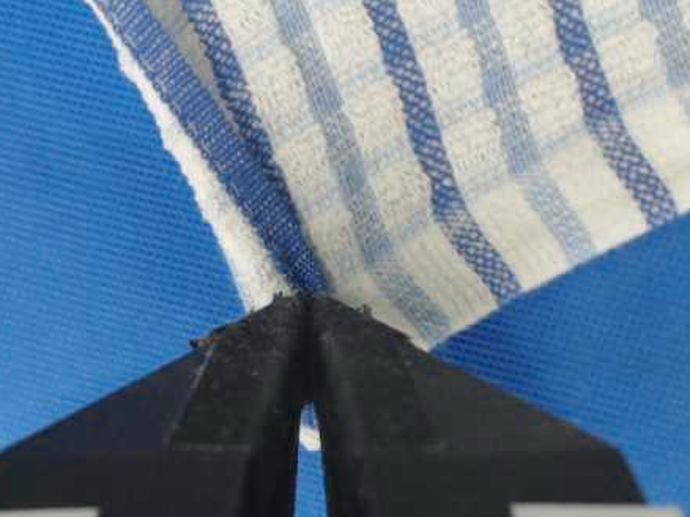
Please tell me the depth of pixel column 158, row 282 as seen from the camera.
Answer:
I'd say 170 mm.
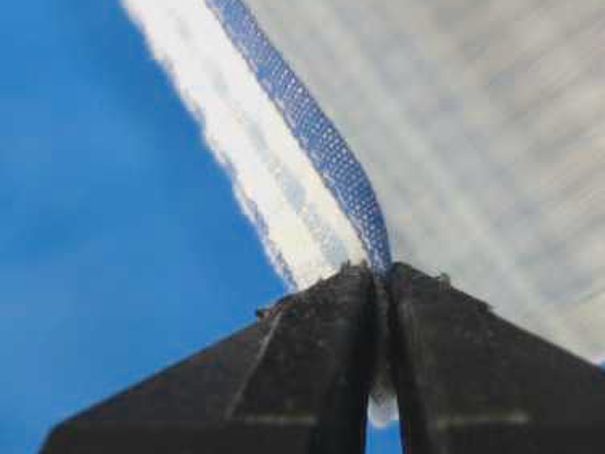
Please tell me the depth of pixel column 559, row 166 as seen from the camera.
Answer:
I'd say 255 mm.
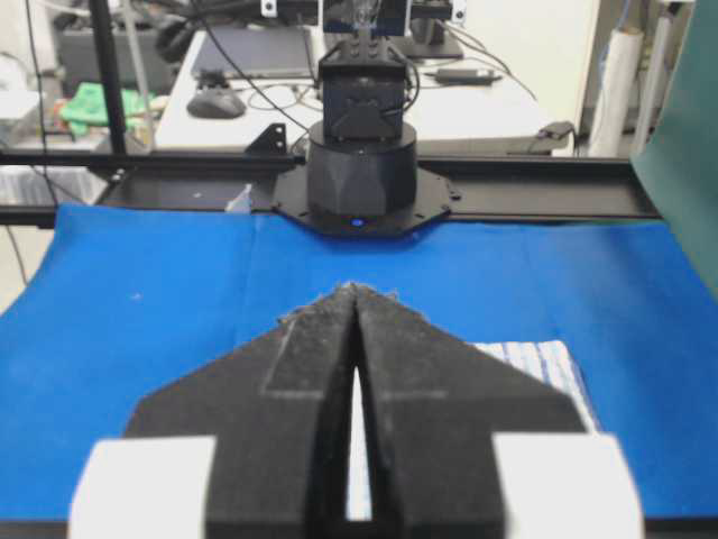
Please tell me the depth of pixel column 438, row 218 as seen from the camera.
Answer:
I'd say 773 mm.
